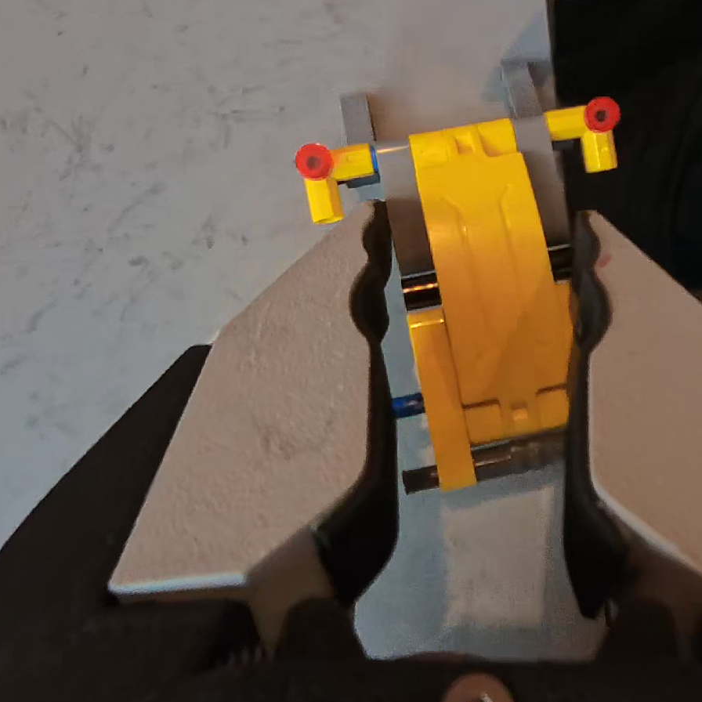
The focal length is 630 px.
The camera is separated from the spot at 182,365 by 9.8 centimetres.
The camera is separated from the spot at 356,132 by 16.5 centimetres.
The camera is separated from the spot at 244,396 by 9.1 centimetres.
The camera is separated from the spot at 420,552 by 16.0 centimetres.
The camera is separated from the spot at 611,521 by 6.7 centimetres.
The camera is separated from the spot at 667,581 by 6.3 centimetres.
